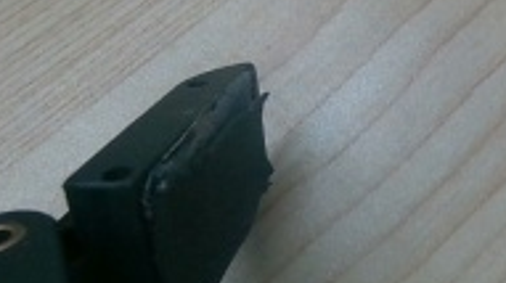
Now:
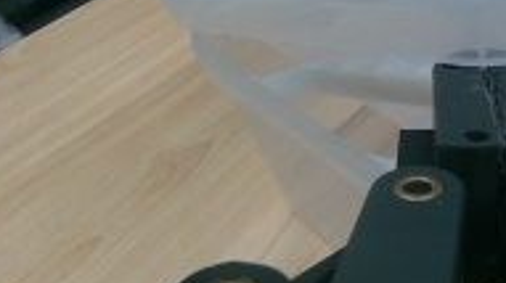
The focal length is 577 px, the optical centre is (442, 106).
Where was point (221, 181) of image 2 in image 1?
out of view
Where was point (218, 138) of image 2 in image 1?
out of view
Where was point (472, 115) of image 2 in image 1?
on the gripper
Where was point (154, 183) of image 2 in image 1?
out of view
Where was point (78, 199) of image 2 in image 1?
out of view
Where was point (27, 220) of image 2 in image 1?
out of view
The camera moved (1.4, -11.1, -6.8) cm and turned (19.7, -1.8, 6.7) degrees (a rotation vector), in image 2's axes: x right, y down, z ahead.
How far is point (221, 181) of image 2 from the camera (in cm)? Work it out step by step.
Match in image 1: out of view, so can't triangulate
Depth by eye ≈ 28.3 cm
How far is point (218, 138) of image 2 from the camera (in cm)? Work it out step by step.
Match in image 1: out of view, so can't triangulate
Depth by eye ≈ 30.2 cm
